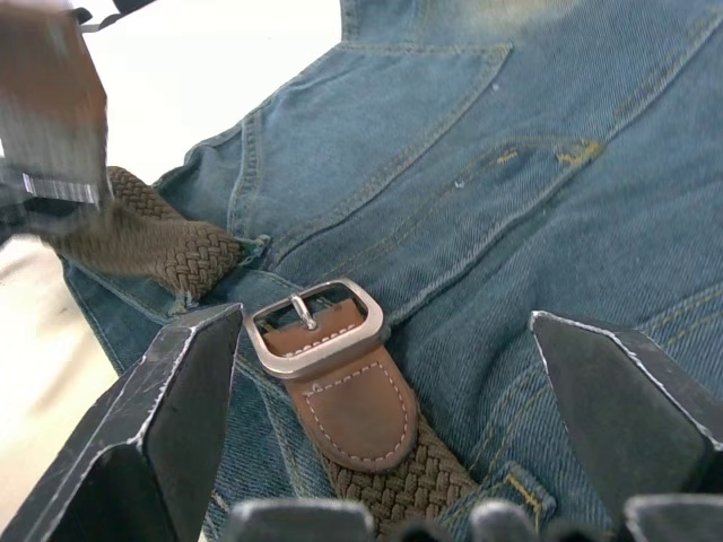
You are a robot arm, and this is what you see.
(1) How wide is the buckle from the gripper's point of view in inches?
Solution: 1.7
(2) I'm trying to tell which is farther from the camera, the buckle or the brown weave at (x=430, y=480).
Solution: buckle
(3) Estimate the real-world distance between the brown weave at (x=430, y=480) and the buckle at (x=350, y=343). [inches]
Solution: 1.8
